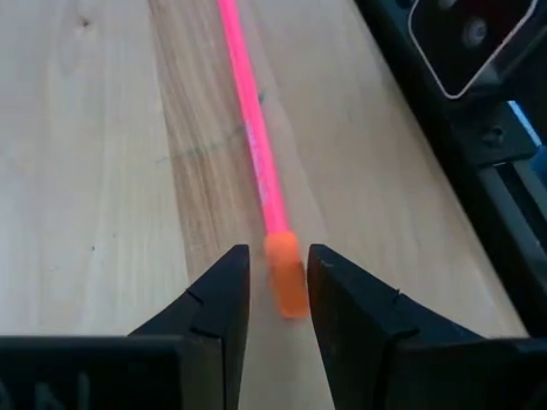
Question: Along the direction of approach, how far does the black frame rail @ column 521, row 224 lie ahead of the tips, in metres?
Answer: 0.017 metres

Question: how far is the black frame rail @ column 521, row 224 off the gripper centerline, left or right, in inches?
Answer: 3.2 inches to the right

